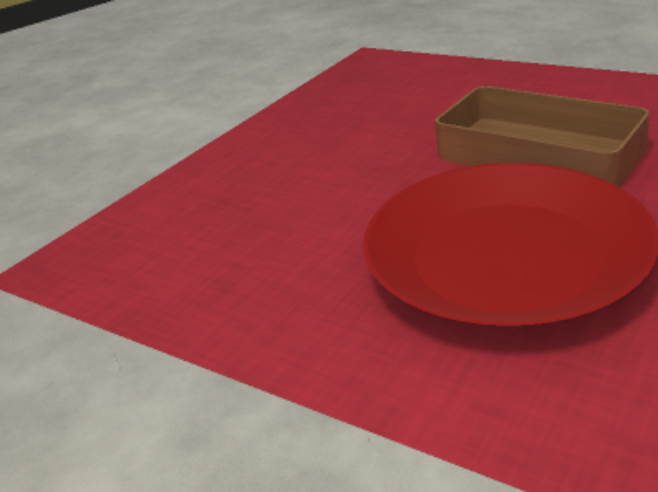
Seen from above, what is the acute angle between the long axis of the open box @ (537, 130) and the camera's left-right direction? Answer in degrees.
38°.
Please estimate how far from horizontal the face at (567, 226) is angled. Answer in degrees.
1°.
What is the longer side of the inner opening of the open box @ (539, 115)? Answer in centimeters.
13.1cm.
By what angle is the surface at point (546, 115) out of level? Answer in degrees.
90°.
